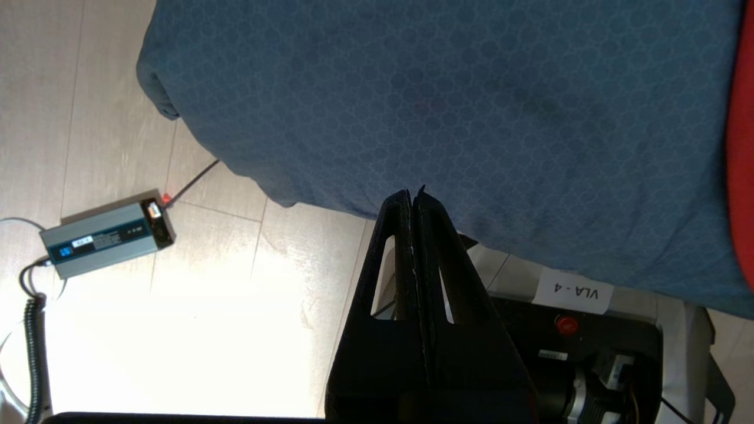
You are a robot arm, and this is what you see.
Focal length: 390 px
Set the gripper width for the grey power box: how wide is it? It's about 3.9 inches across.
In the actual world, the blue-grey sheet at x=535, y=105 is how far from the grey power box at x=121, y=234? ~31.0 inches
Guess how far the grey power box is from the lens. The grey power box sits about 28.4 inches away.
